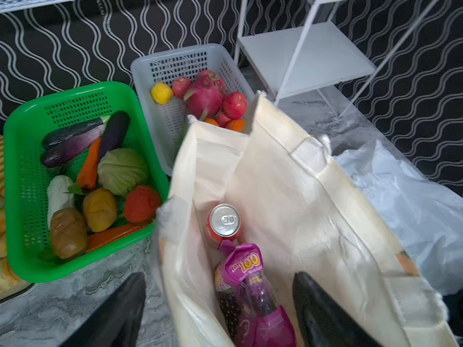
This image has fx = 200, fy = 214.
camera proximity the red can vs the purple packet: The purple packet
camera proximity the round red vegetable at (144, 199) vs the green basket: The round red vegetable
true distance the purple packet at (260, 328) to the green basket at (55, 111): 591 mm
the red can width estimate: 61 mm
